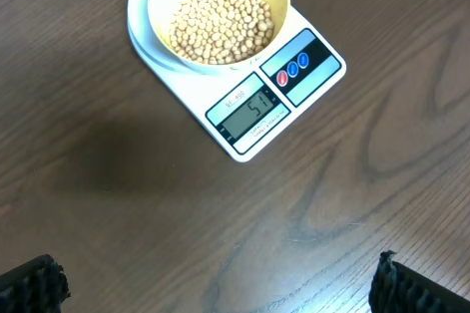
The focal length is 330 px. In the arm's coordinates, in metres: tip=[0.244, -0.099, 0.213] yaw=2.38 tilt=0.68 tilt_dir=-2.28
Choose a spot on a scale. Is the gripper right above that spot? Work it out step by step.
Scale: pixel (197, 85)
Where the gripper would land: (227, 250)
Offset right in the picture ≈ -0.031 m
Offset up in the picture ≈ 0.157 m
Picture right, in the arm's axes = (cos(yaw), sin(yaw)) = (cos(2.38), sin(2.38)) = (-0.724, 0.690)
Picture up, in the arm's axes = (-sin(yaw), cos(yaw)) = (-0.690, -0.724)
Move = offset right × picture right + offset up × picture up = -0.031 × (-0.724, 0.690) + 0.157 × (-0.690, -0.724) = (-0.086, -0.135) m
Goal = tip + move = (0.244, -0.099) + (-0.086, -0.135) = (0.158, -0.234) m
Distance to move = √((-0.086)² + (-0.135)²) = 0.160 m
Lined up (within 0.02 m)? 0.160 ≥ 0.02, so no
